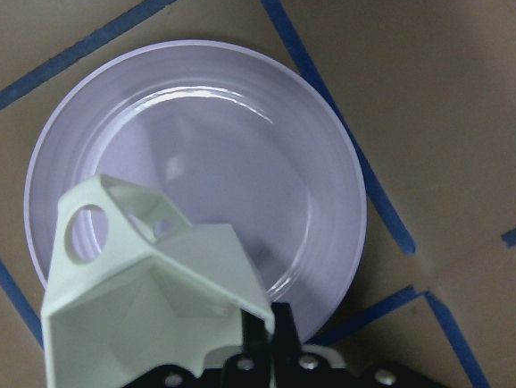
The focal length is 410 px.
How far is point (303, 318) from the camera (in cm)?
25.7
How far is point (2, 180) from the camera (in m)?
0.265
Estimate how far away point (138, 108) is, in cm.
25.3
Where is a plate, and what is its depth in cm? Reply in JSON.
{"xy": [209, 123], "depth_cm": 25.5}
